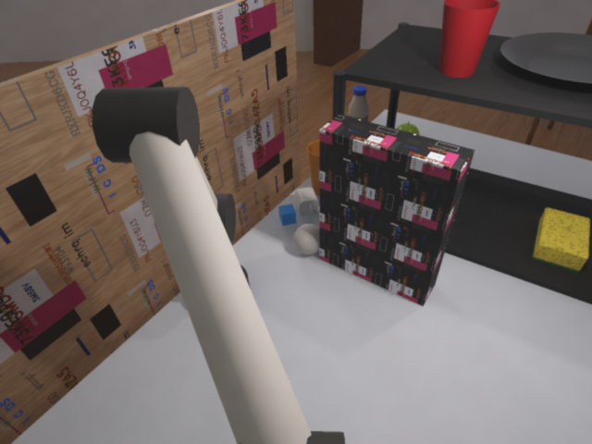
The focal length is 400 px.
The distance of the point at (315, 157) from the cup @ (464, 34) is about 346 millimeters.
The point at (387, 203) sits 578 millimeters from the camera.
As for the cup @ (464, 34) and the block @ (287, 215), the farther away is the block.
